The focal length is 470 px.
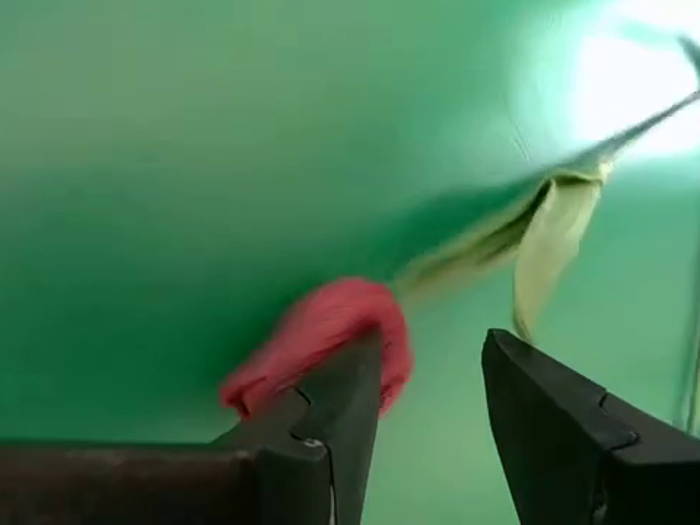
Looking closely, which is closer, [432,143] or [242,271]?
[242,271]

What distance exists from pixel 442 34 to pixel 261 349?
0.10 meters

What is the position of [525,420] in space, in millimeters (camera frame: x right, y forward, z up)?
(30, 77, -27)

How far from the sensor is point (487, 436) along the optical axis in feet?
0.54

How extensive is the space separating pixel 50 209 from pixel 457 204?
106mm

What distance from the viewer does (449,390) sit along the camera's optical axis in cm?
15.2

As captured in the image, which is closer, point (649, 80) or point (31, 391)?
point (31, 391)

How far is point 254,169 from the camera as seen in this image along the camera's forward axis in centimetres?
11.4

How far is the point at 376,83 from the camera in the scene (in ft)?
0.42

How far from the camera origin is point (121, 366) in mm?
102

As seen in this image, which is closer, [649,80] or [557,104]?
[557,104]

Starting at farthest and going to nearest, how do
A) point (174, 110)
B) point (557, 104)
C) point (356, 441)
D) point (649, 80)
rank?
point (649, 80) > point (557, 104) > point (174, 110) > point (356, 441)

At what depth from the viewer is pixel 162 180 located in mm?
104

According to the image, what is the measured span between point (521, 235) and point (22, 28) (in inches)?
5.33

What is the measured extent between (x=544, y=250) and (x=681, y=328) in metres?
0.16

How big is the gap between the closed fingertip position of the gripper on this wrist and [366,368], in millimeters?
26

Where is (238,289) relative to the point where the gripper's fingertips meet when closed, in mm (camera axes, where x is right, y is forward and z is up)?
(-42, 5, 14)

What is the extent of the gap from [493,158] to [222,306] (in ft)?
0.32

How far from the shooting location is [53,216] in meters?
0.09

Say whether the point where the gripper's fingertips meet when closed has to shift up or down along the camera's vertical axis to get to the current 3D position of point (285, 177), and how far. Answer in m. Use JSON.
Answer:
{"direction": "up", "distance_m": 0.041}

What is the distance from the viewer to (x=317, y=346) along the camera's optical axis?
0.337 ft

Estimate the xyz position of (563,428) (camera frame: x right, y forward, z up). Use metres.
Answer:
(0.031, 0.066, -0.024)

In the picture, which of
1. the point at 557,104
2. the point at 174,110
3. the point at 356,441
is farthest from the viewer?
the point at 557,104

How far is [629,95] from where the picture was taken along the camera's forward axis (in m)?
0.19

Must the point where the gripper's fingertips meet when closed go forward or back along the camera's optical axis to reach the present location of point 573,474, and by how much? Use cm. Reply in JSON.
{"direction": "back", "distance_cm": 4.6}

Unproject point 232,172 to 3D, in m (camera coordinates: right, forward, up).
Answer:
(-0.027, 0.111, 0.021)
